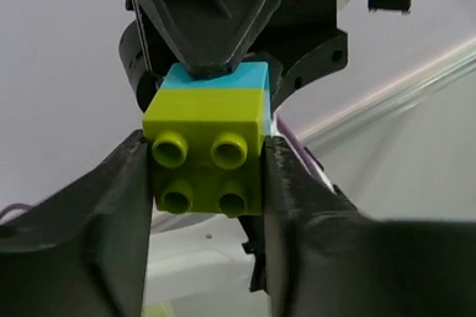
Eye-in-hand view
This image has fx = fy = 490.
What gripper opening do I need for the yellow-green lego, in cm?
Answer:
Roughly 2.9 cm.
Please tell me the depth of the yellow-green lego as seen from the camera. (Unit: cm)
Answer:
Roughly 12.9 cm.
